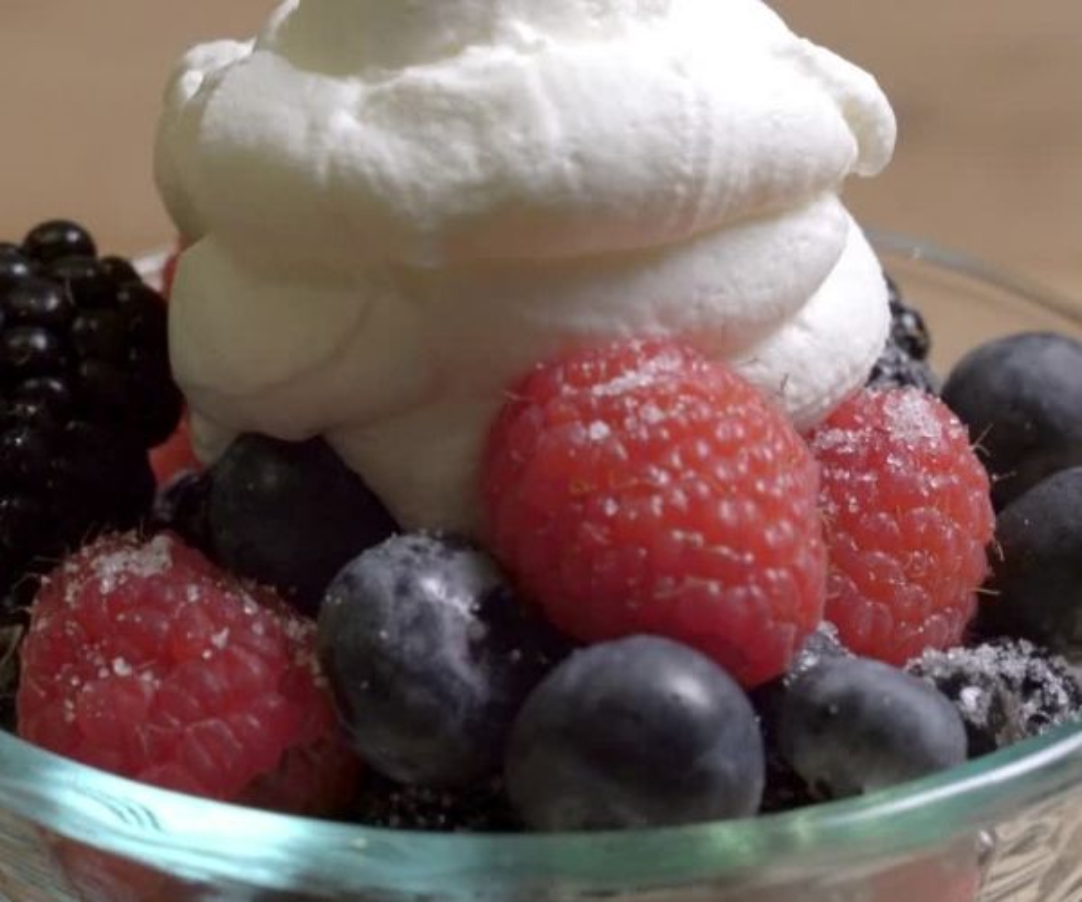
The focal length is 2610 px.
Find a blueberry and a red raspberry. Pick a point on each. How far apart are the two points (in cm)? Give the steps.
Blueberry: pixel (635, 742), depth: about 15.0 cm
Red raspberry: pixel (657, 504), depth: about 16.0 cm
Difference in the image plane: about 1.4 cm
Depth difference = 16.0 - 15.0 = 1.0 cm
Distance = sqrt(difference in the image plane^2 + depth difference^2) = sqrt(1.4^2 + 1.0^2) = 1.7 cm
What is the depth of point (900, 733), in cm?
15.6
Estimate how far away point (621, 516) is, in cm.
16.0
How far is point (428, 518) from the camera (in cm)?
17.7
